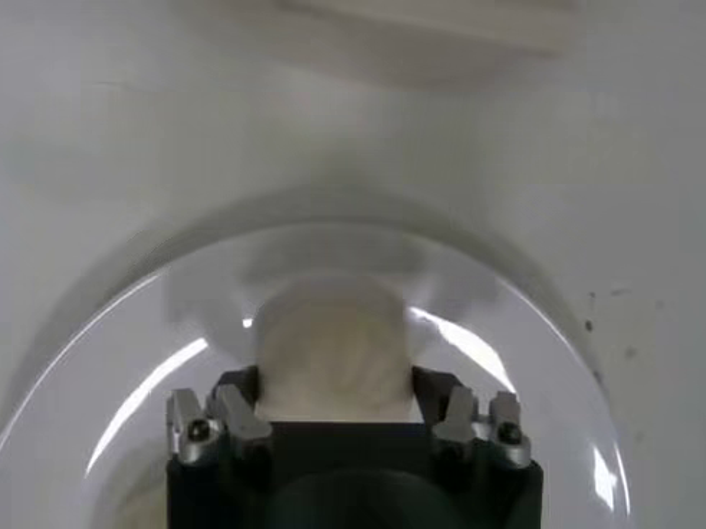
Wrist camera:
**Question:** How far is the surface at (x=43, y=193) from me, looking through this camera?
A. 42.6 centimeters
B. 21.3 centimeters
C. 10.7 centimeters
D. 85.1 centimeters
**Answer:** B. 21.3 centimeters

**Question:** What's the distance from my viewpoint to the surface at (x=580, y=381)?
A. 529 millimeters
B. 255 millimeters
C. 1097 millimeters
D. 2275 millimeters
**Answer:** B. 255 millimeters

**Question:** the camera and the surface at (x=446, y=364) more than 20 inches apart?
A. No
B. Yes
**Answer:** A. No

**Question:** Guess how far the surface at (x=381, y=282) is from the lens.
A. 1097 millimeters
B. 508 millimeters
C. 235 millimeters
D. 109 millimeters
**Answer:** C. 235 millimeters

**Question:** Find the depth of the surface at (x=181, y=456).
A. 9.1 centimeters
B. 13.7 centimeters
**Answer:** B. 13.7 centimeters

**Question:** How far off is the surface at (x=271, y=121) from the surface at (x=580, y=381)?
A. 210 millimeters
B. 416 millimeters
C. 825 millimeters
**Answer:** A. 210 millimeters

